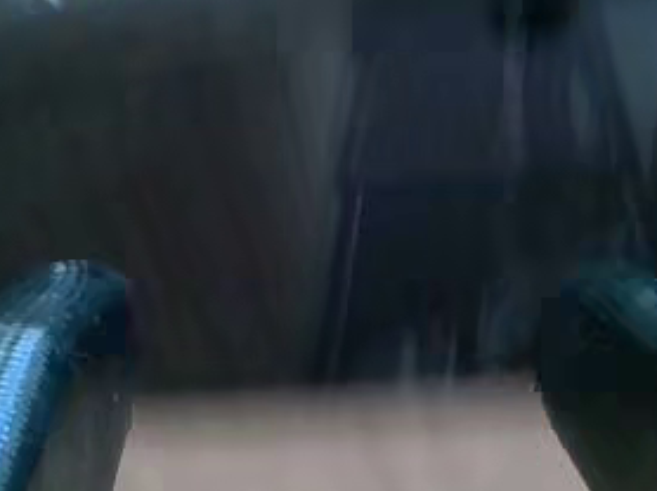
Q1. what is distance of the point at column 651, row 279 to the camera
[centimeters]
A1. 8.9 centimeters

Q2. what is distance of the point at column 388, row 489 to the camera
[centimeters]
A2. 24.3 centimeters

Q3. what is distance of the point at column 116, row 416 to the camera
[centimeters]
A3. 9.6 centimeters

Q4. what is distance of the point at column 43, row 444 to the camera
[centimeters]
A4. 6.6 centimeters

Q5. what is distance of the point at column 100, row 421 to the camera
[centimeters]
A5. 8.6 centimeters

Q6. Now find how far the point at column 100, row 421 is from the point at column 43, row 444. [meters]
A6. 0.020 meters

